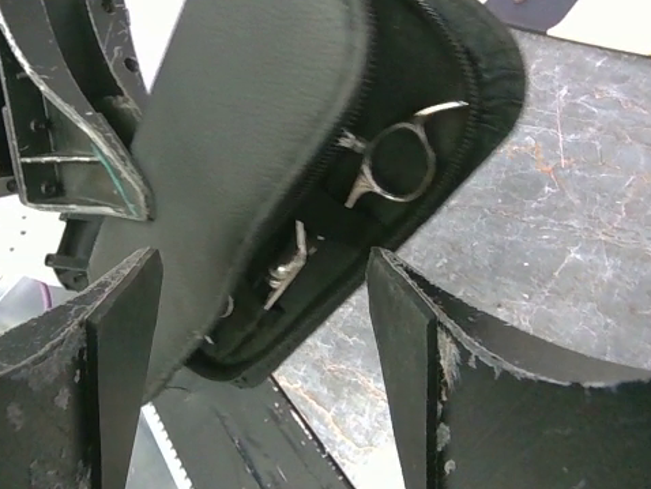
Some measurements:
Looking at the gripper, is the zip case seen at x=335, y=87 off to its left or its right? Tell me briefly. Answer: Hmm, right.
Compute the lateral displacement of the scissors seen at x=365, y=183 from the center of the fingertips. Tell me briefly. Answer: It comes to 0.031 metres to the right.
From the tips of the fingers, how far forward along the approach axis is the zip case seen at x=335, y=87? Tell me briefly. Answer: About 0.011 metres along the axis.
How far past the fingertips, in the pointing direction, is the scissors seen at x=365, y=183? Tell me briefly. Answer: 0.028 metres forward.
